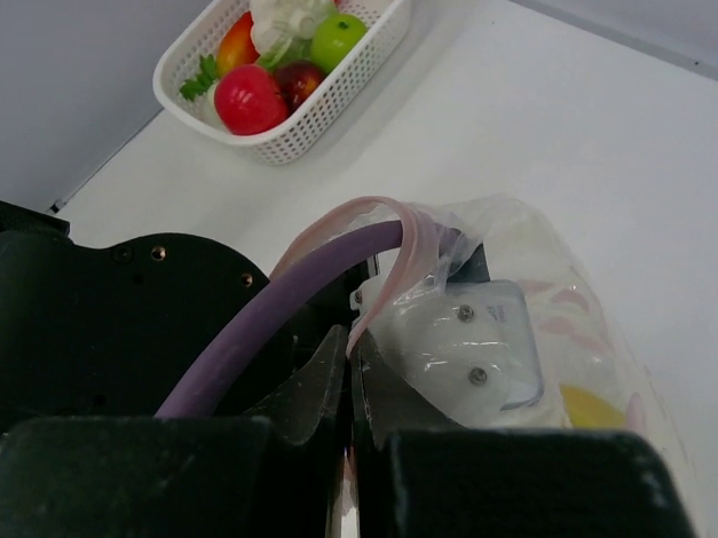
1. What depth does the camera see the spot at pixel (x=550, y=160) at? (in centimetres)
50.5 cm
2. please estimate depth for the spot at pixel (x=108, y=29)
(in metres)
0.615 m
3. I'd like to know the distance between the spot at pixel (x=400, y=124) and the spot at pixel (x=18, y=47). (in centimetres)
48.6 cm
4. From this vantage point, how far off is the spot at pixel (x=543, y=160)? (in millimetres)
507 mm
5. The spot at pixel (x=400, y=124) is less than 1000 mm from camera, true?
yes
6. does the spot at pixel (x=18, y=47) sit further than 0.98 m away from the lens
no
